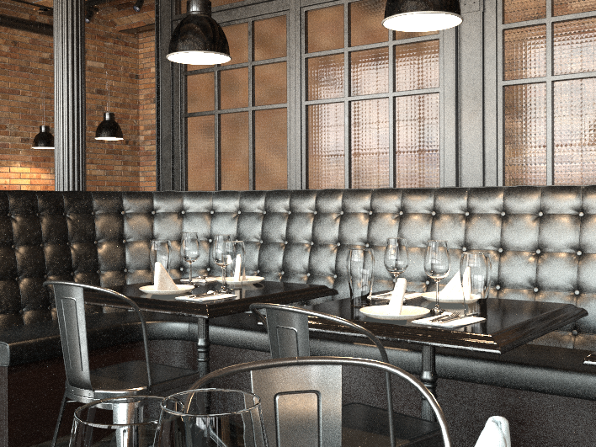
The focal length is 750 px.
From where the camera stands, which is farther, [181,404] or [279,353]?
[279,353]

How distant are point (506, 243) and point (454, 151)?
2.64ft

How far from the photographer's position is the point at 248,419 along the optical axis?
0.51 meters

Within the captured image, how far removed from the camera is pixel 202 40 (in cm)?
319

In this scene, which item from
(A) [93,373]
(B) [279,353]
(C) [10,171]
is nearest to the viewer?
(B) [279,353]

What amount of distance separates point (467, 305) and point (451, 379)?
0.72 m

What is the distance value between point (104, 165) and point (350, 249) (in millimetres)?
7919

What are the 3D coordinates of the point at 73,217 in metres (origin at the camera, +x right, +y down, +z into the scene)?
(-1.30, -0.03, 4.31)

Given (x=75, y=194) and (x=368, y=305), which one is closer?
(x=368, y=305)

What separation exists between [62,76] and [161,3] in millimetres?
1081

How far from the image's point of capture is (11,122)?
8925mm

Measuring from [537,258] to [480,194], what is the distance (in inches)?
16.6

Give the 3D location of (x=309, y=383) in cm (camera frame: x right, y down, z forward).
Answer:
(2, 29, 137)

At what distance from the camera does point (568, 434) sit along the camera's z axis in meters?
2.84

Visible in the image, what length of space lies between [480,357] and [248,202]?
1875 mm

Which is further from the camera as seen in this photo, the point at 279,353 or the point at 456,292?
the point at 456,292

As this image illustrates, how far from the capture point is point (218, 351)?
3.89m

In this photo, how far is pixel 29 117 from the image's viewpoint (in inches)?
359

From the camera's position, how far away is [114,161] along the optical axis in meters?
10.2

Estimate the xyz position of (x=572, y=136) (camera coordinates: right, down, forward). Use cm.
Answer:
(139, -44, 379)

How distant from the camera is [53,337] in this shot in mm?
3576

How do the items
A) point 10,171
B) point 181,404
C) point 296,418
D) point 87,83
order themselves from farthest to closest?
1. point 87,83
2. point 10,171
3. point 296,418
4. point 181,404

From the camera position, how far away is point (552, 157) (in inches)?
151
